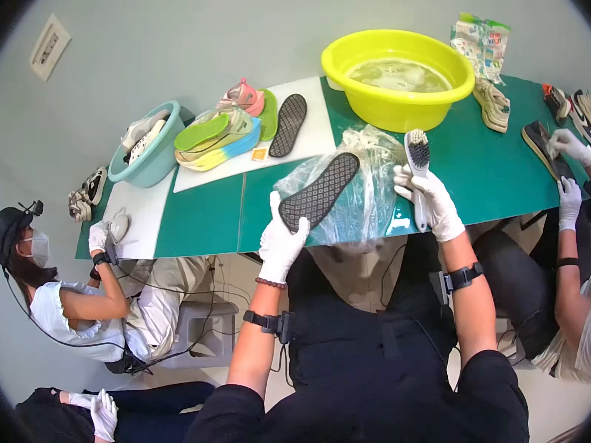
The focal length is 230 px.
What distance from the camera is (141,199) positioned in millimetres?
708

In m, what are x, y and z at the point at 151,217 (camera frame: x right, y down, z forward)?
(-0.488, -0.011, 0.652)

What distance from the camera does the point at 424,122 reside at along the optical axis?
0.466 metres

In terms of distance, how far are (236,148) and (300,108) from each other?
22.1 centimetres

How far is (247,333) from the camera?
38.0cm

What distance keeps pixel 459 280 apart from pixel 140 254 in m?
0.844

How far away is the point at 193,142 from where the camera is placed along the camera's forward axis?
0.567m

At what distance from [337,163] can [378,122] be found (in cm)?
15.8

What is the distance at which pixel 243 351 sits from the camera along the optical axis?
365 mm

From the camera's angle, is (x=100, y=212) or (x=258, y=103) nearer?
(x=258, y=103)

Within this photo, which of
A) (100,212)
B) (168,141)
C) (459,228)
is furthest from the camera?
(100,212)

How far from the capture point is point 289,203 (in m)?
0.491

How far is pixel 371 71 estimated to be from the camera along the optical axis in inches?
20.68

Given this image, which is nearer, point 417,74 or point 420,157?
point 420,157

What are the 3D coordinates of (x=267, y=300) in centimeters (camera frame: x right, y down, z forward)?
(-5.3, 15.1, 41.1)

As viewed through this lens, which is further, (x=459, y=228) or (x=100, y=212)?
(x=100, y=212)

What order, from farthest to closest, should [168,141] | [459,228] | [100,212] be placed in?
[100,212] → [168,141] → [459,228]

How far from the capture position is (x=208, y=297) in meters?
0.974

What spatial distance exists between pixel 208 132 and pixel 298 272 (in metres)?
0.580

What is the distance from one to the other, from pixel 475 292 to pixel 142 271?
1.160 m

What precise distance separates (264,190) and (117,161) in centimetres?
61.0

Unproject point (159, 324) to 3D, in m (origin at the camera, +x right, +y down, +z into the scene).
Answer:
(-0.500, 0.377, 0.657)

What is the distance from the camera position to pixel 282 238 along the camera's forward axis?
1.454 feet
